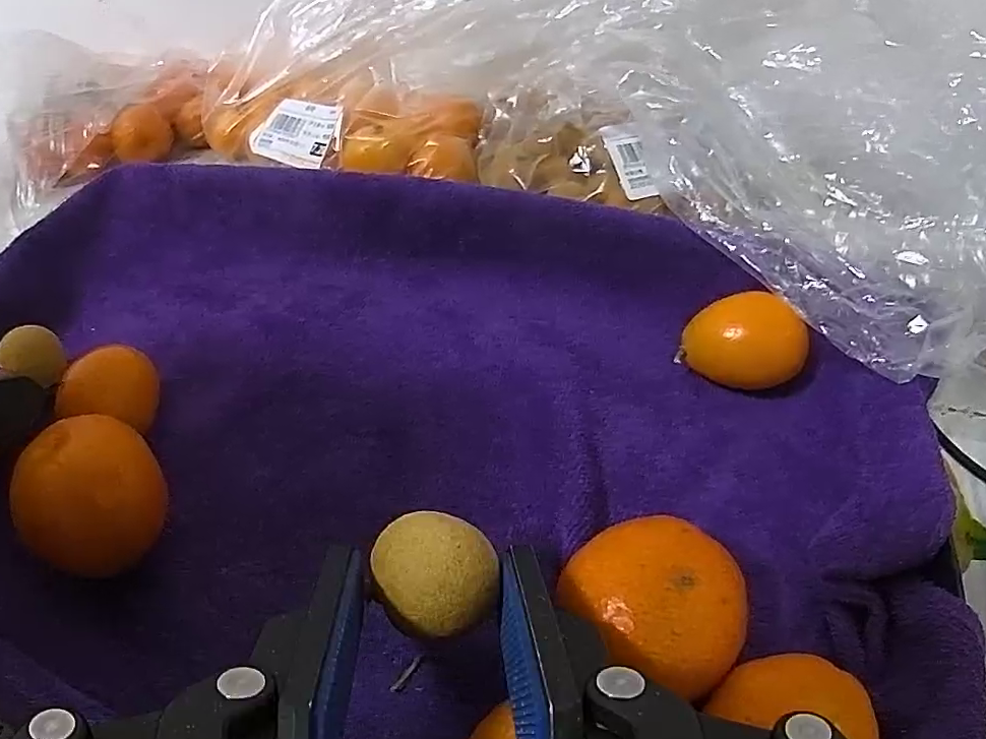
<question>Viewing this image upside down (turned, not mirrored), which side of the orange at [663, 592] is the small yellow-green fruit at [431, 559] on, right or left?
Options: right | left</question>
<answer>right</answer>
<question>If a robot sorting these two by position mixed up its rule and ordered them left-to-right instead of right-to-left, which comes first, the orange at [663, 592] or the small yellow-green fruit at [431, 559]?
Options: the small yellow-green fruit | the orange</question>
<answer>the small yellow-green fruit</answer>
